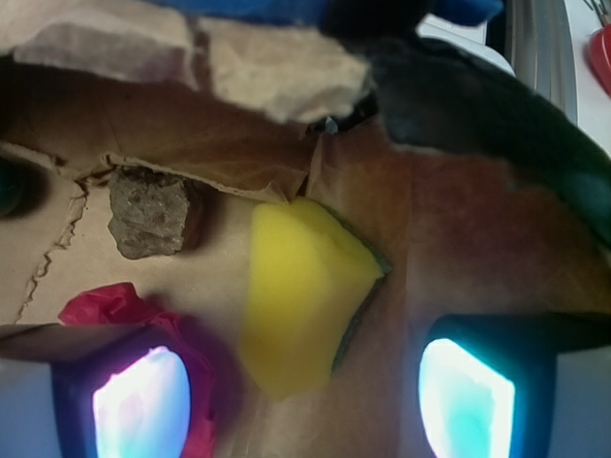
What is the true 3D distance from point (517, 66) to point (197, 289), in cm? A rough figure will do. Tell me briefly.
22 centimetres or so.

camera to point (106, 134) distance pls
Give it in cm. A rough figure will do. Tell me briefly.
Approximately 13 centimetres.

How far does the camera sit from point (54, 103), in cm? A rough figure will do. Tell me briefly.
Looks like 13 centimetres.

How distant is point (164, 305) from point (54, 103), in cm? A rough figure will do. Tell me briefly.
The distance is about 11 centimetres.

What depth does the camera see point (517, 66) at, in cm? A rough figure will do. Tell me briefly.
About 19 centimetres.

